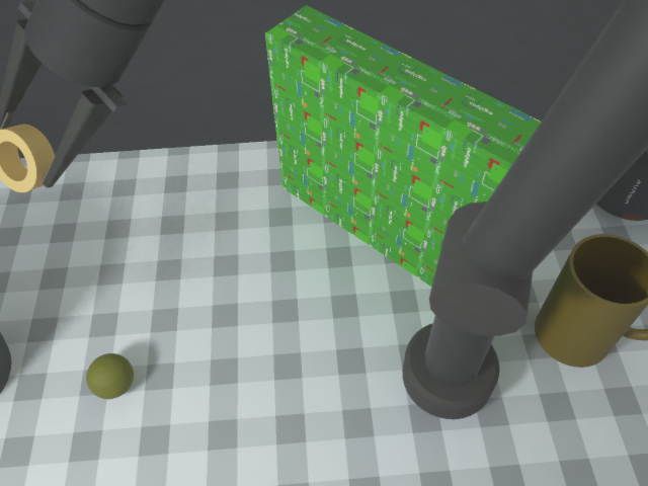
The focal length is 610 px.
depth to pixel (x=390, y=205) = 570 mm
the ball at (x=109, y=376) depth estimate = 526 mm
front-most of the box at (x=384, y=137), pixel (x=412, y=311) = The box at (x=384, y=137)
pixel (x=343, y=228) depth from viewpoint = 659 mm
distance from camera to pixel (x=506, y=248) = 354 mm
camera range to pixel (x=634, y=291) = 527 mm
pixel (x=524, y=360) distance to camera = 567 mm
